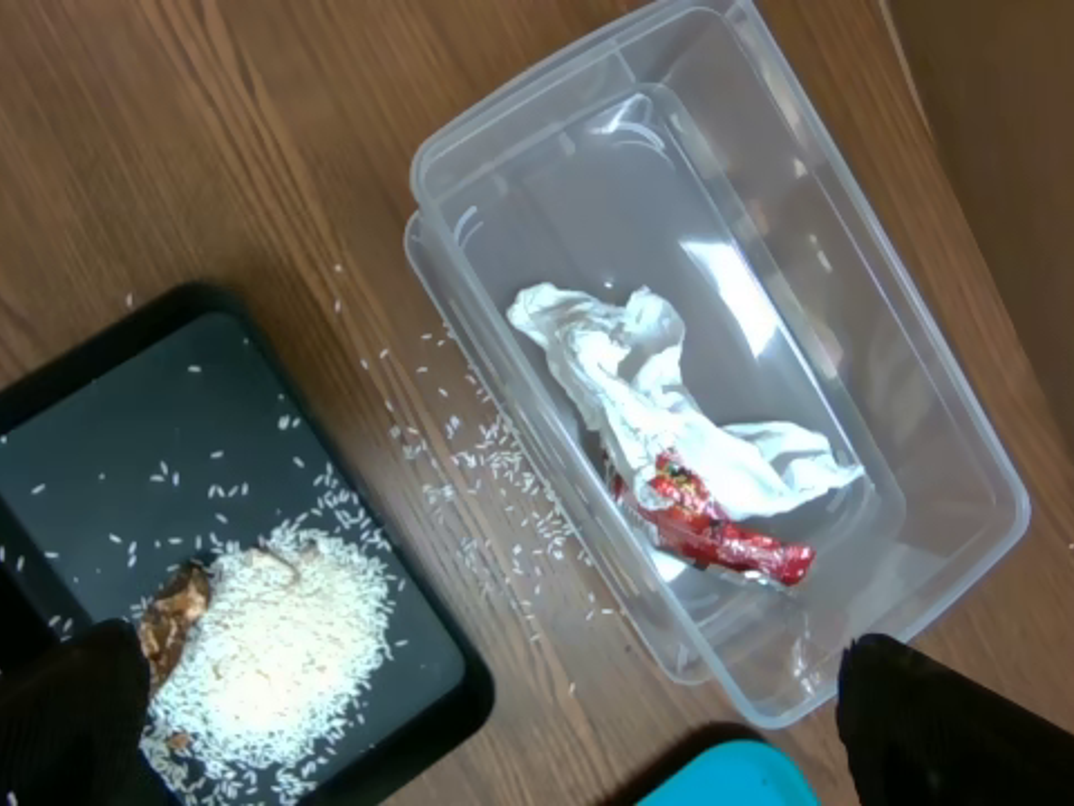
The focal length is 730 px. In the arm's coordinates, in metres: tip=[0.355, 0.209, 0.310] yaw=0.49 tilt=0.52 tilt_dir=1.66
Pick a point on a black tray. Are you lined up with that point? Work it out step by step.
Black tray: at (25, 482)
Spot straight below the gripper: (372, 475)
Error right in the picture ≈ -0.176 m
Error up in the picture ≈ -0.003 m
Picture right, in the arm's axes = (cos(yaw), sin(yaw)) = (cos(0.49), sin(0.49)) = (0.882, 0.471)
Picture up, in the arm's axes = (-sin(yaw), cos(yaw)) = (-0.471, 0.882)
Move = error right · picture right + error up · picture up = -0.176 · (0.882, 0.471) + (-0.003) · (-0.471, 0.882) = (-0.154, -0.086) m
New position = tip + move = (0.355, 0.209) + (-0.154, -0.086) = (0.201, 0.123) m
Length of the move = √((-0.154)² + (-0.086)²) = 0.176 m
Lined up (within 0.02 m)? 0.176 ≥ 0.02, so no
